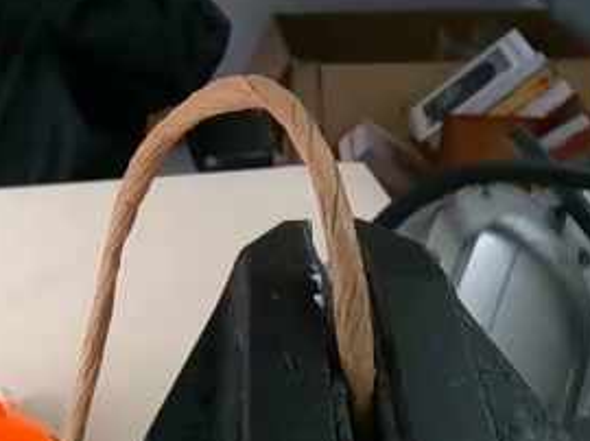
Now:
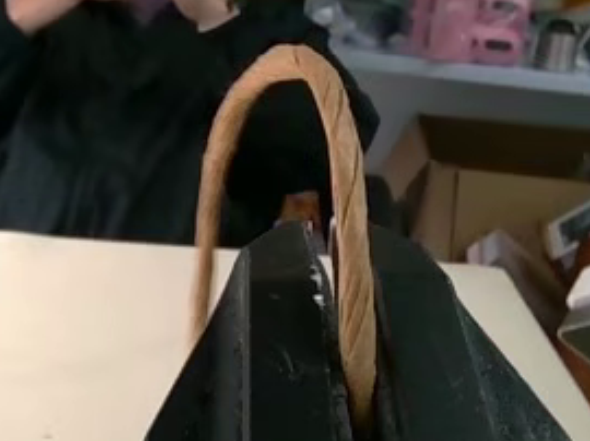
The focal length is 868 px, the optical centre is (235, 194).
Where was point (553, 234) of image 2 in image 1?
[418, 117]
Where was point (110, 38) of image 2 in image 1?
out of view
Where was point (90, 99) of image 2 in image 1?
out of view
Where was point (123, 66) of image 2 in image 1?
out of view
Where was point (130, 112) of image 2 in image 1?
out of view
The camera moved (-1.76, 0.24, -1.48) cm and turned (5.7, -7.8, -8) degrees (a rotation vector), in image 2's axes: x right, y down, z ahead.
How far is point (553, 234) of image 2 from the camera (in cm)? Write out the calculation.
Match in image 1: (418, 117)
Lens distortion: small
Without the rotation = (418, 117) rotated by (-5.7, 7.8, 8) degrees = (548, 238)
Parallax in x = 548 - 553 = -5 px, too small to triangulate
Depth: about 141.9 cm
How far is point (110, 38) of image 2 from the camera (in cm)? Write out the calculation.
Match in image 1: out of view, so can't triangulate
Depth: about 99.6 cm
